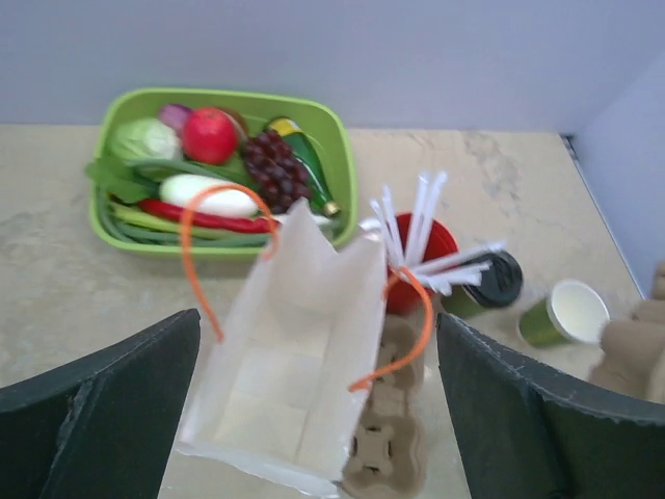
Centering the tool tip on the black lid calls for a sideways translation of 22.4cm right.
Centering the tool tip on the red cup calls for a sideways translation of 9.0cm right.
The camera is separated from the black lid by 53.7cm.
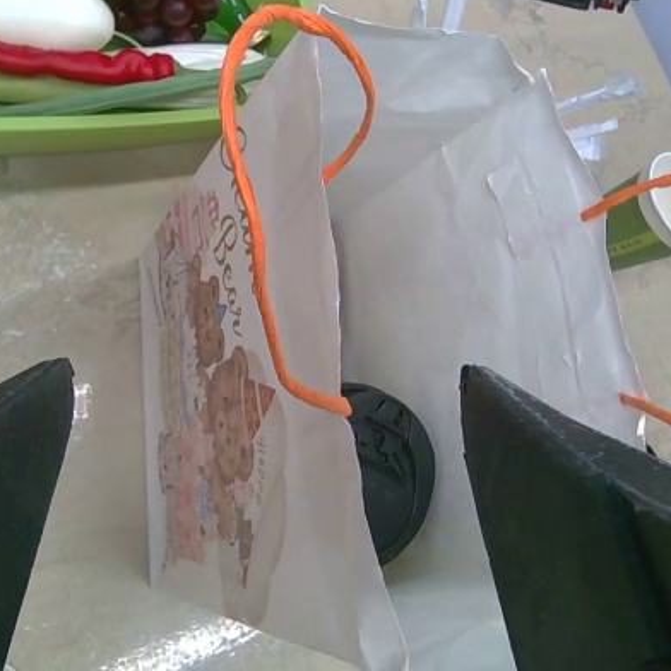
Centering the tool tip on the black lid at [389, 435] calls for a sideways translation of 5.3cm right.
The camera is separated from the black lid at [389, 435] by 33.3cm.
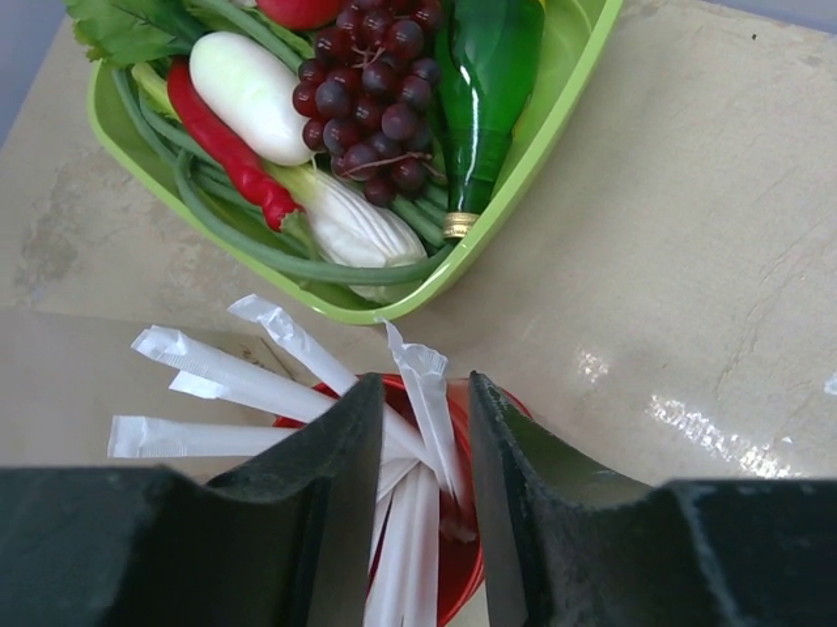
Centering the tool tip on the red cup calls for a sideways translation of 1.4cm right.
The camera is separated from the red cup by 19.7cm.
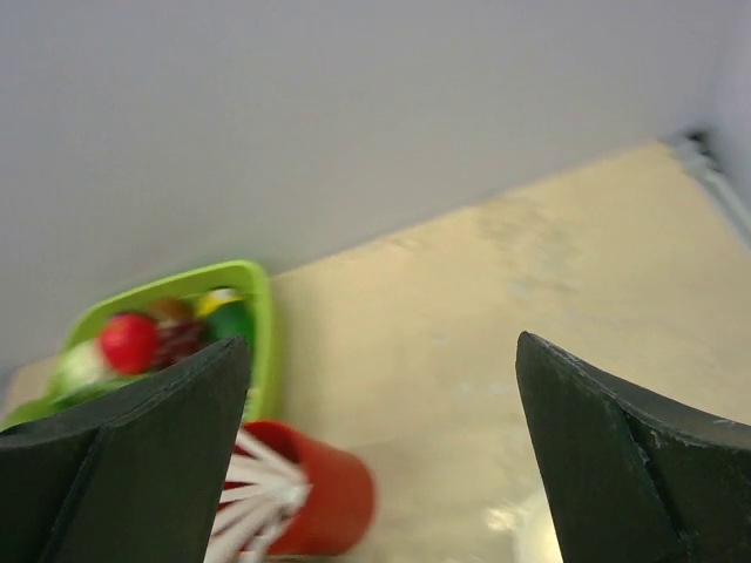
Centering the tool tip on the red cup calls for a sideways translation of 4.6cm left.
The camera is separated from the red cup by 41.4cm.
